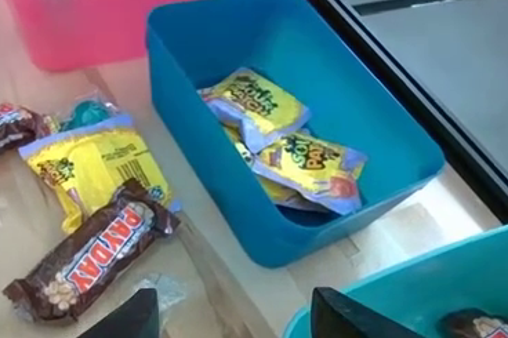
**Question:** fingertips to the brown candy bar at (x=66, y=280) under 2.6 inches?
**Answer:** No.

**Question:** Give me the side offset to the yellow candy packet at (x=254, y=106), measured from the fingertips.
**Answer:** Right 1.0 inches.

**Question:** Along the approach direction, how far must the gripper still advance to reach the yellow candy packet at (x=254, y=106)?
**Answer:** 9.8 inches.

**Question:** Robot, how far up or down in your own frame do you need to shift to line up with the yellow candy packet at (x=254, y=106)?
**Answer:** Up 1.1 inches.

